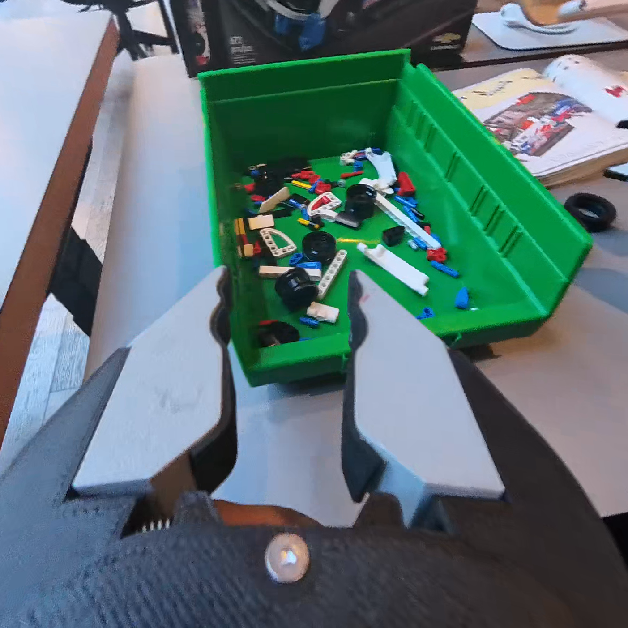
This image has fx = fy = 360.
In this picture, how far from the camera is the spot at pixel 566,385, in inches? About 10.8 in from the camera.
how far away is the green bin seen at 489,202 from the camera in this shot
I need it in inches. 10.9 in.
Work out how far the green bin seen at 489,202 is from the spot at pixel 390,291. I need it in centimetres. Close to 9.9 cm.
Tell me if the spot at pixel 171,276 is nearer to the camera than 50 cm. yes
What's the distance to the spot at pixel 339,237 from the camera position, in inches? I'd say 13.8 in.
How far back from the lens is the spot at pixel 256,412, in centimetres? Close to 25.6 cm.
